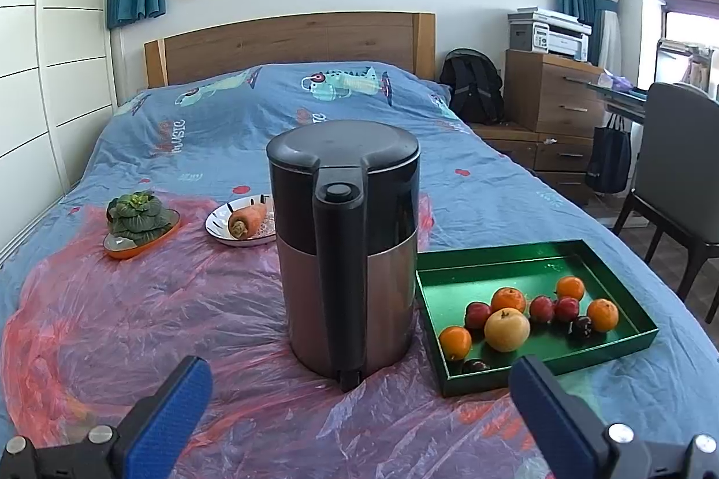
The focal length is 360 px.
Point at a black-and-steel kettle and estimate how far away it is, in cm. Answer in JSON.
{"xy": [343, 178], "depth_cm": 21.6}
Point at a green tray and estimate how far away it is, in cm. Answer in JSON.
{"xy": [452, 280], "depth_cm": 48.8}
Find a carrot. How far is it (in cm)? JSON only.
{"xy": [243, 223], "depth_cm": 53.0}
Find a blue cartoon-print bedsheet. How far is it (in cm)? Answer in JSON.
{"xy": [196, 139], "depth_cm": 113.3}
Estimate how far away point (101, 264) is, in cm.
53.2
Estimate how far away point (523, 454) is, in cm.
25.9
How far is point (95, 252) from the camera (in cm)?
56.4
